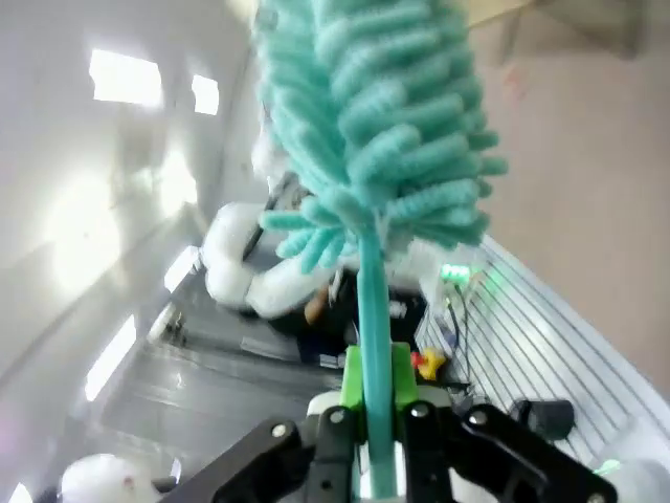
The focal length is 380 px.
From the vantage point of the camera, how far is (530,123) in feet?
2.046

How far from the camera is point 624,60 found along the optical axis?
34.6cm

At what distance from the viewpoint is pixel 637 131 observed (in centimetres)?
33.8

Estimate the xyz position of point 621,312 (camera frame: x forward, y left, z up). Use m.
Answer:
(0.342, -0.338, -0.057)

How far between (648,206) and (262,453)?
0.455 metres

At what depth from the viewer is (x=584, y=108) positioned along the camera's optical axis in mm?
452

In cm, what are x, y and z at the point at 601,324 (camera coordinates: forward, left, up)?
(37.2, -33.1, -7.4)

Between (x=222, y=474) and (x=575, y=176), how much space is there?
23.00 inches

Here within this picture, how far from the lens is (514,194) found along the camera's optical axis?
2.151 ft

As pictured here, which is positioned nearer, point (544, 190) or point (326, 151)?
point (326, 151)

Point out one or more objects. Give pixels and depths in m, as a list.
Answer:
- teal duster (366,116): 0.122 m

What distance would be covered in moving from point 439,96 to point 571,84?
562 millimetres

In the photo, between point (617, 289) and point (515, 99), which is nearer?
point (617, 289)

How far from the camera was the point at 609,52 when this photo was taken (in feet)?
1.235

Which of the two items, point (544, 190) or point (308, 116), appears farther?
point (544, 190)

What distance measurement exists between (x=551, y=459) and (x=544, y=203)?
58.5 cm

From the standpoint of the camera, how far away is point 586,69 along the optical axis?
1.443ft

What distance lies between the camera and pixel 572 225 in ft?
1.542
